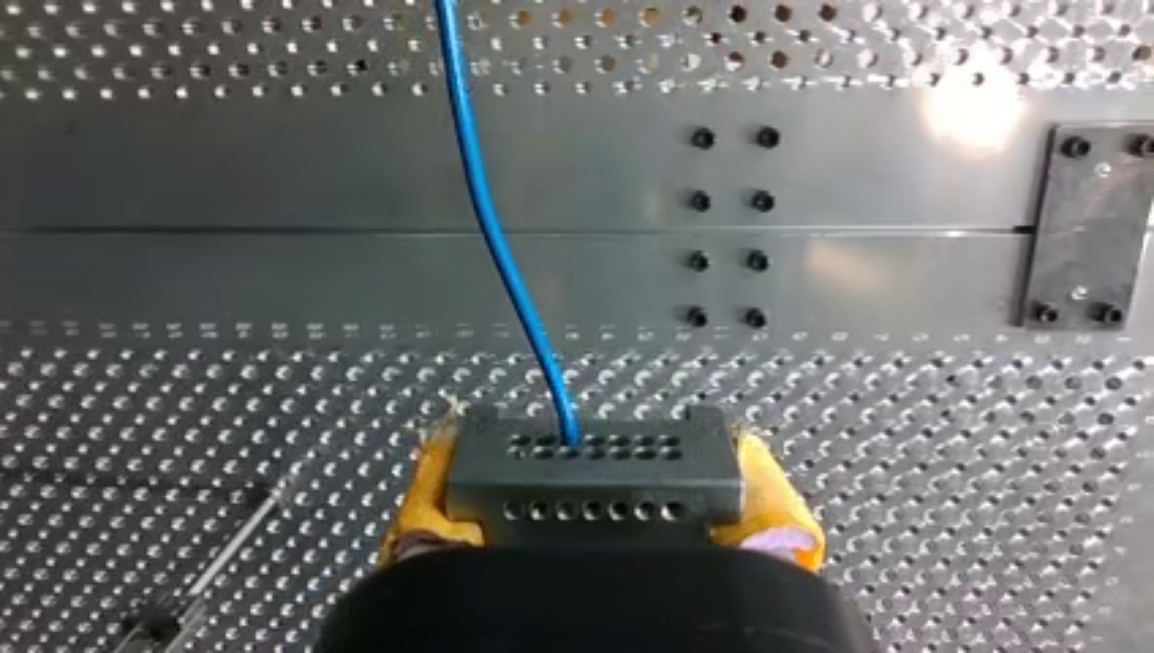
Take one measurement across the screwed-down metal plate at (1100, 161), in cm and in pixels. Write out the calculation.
True size ≈ 9.7 cm
Edges: (1076, 326), (1109, 125)
Size in the image = √((1109 - 1076)² + (326 - 125)²) = 204 px
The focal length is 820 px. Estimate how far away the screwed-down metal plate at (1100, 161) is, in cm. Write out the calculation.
Distance from the camera = focal length · true size / size in the image = 820 · 9.7 / 204 = 39.0 cm
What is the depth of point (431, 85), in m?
0.398
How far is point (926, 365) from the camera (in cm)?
42.7
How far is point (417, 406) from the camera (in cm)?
45.9
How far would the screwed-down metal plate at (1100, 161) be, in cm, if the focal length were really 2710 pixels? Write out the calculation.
Distance from the camera = focal length · true size / size in the image = 2710 · 9.7 / 204 = 128.9 cm
